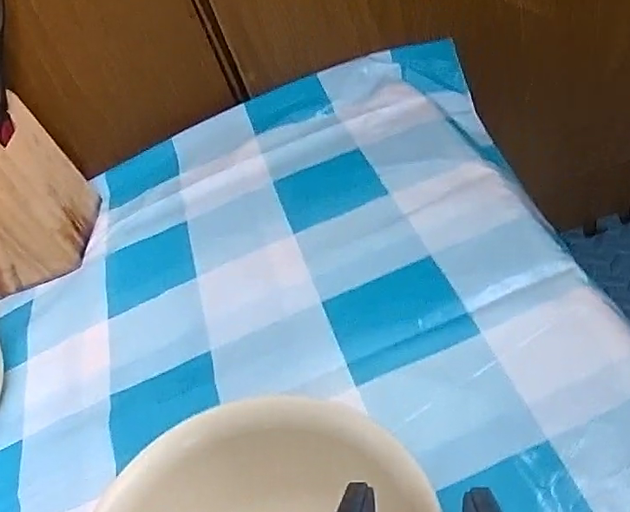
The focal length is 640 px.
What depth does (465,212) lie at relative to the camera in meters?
0.32

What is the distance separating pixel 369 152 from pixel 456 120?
6.9cm

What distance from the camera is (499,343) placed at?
0.822 ft

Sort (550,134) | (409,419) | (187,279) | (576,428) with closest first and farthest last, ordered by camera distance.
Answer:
1. (576,428)
2. (409,419)
3. (187,279)
4. (550,134)

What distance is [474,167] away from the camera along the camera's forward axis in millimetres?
342

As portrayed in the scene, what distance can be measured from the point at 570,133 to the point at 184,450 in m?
0.49

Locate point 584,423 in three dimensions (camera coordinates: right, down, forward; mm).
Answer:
(96, 59, 212)

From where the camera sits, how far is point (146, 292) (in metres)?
0.35

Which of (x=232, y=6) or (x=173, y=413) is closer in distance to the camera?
(x=173, y=413)

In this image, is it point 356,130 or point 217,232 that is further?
point 356,130

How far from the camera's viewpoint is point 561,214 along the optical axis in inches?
24.50

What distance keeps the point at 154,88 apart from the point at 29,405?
9.44 inches

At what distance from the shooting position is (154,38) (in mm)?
427

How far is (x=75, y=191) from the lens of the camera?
0.42 meters

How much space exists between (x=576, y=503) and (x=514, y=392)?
52 mm

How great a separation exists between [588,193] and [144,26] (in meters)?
0.45

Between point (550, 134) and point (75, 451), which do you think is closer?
point (75, 451)

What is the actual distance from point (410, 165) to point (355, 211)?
4.6cm

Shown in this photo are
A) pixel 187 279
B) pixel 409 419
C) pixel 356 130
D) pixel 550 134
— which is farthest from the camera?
pixel 550 134

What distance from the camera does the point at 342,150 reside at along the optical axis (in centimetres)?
39.4

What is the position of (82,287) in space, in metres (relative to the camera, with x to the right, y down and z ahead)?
(-0.141, 0.015, 0.374)

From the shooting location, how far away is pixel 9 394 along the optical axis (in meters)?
0.33

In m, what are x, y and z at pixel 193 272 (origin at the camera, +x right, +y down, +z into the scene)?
(-0.066, 0.008, 0.349)
